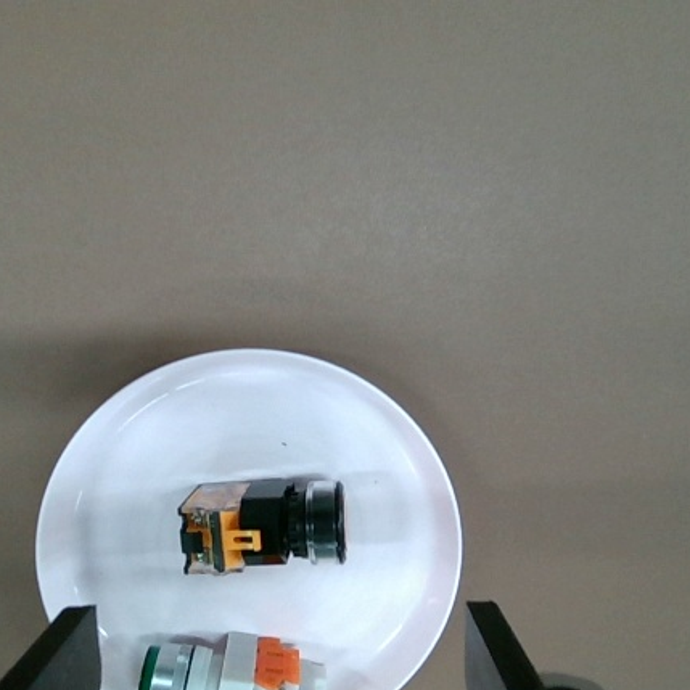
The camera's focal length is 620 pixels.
The approach-axis offset between the TCP and the switch at (262, 528) is 84mm.
The lateral correction needed for the switch at (262, 528) is to the left.
